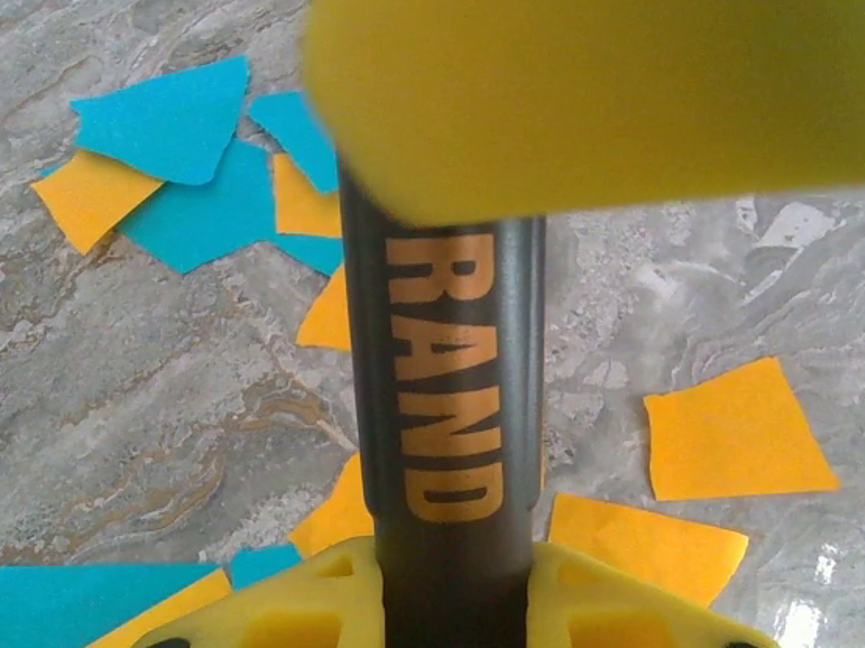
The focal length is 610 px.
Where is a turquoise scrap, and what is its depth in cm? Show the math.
Position in the image: (167, 125)
Edge pixels: (95, 152), (238, 115)
Size in pixels = √((238 - 95)² + (152 - 115)²) = 148 px
Real size ≈ 6.1 cm
Distance = focal length × real size / size in pixels = 610 × 6.1 / 148 = 25.1 cm
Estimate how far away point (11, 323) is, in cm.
23.2
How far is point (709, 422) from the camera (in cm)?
22.6
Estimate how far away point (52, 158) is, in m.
0.260
